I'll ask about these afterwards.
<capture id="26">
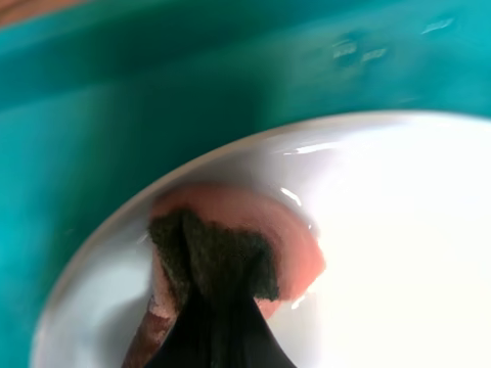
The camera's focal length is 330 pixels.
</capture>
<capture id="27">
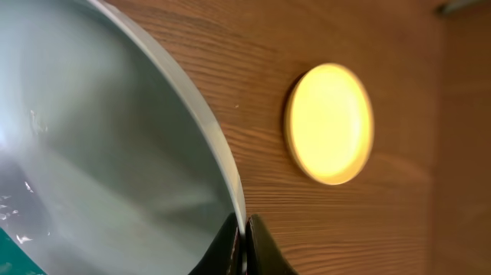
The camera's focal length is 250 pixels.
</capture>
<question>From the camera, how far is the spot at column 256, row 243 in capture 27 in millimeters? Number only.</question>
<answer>68</answer>
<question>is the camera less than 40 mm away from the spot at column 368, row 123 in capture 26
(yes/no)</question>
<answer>No</answer>
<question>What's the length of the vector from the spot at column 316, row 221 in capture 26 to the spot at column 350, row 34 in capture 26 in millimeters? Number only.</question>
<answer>53</answer>
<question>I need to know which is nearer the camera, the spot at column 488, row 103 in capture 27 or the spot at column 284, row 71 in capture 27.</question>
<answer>spot at column 284, row 71 in capture 27</answer>
